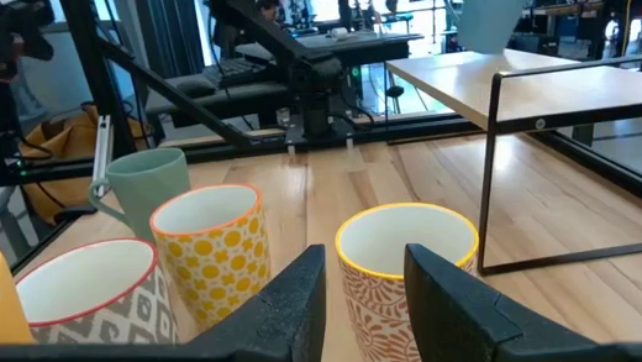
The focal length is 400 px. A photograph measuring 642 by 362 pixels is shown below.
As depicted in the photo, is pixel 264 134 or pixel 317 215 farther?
pixel 264 134

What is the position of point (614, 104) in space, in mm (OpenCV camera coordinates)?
(225, -59, 298)

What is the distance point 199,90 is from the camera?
105.2 centimetres

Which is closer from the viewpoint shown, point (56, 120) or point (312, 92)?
point (312, 92)

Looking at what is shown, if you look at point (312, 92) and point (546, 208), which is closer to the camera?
point (546, 208)

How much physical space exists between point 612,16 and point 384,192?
4.499m

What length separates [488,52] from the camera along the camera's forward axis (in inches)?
23.93

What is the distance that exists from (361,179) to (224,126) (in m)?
0.292

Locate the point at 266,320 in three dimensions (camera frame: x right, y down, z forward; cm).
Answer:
(-0.9, 2.2, 6.4)

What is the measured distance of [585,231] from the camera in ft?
1.326

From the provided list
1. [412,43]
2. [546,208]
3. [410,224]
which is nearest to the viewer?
[410,224]

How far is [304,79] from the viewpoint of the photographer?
70.6 cm

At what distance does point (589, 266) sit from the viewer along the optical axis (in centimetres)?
35.3

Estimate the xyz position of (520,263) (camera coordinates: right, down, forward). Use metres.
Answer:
(0.188, 0.078, 0.367)

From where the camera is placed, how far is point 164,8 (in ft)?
16.151

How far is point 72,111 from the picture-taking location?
4.396 feet

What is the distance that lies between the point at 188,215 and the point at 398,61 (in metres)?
0.460

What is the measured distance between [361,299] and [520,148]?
52.5 centimetres

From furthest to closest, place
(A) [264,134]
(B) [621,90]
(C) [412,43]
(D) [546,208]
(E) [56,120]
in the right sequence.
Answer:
(E) [56,120] → (C) [412,43] → (A) [264,134] → (D) [546,208] → (B) [621,90]

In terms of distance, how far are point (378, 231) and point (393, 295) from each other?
0.230 ft

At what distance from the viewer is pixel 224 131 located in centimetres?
73.9

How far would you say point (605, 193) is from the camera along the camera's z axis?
47.2 centimetres

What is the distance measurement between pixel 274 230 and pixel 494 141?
280 millimetres
